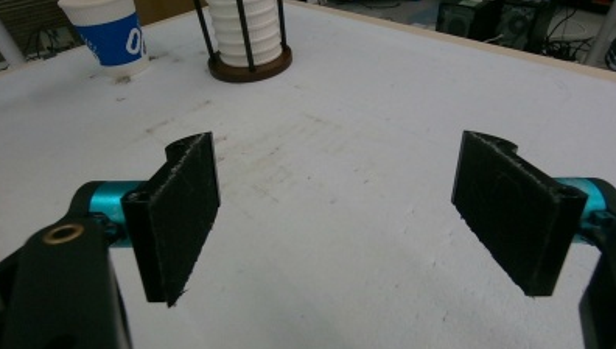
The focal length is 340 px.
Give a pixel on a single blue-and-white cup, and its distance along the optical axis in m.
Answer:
(103, 30), 0.389 m

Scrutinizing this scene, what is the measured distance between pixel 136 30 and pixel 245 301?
0.379 metres

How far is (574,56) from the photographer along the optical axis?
5.327 feet

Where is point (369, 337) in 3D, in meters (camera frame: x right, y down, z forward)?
(0.031, 0.083, 0.173)

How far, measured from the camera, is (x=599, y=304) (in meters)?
0.066

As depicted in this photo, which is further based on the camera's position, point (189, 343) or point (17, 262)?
point (189, 343)

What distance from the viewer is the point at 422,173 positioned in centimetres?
26.0

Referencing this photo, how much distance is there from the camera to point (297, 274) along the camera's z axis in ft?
0.669

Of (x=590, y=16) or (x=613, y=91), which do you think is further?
(x=590, y=16)

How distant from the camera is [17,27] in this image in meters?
1.711

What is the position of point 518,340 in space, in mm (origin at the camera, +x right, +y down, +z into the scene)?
(104, 82, 167)

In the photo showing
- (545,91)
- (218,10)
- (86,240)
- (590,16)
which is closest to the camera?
(86,240)

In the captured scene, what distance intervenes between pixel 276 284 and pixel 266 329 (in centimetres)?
2.7

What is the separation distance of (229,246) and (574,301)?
19.9 cm

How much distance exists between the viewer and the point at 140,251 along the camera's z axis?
0.073 meters

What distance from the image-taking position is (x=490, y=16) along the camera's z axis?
1.513m

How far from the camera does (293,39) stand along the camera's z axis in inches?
19.24

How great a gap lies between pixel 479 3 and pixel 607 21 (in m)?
0.481
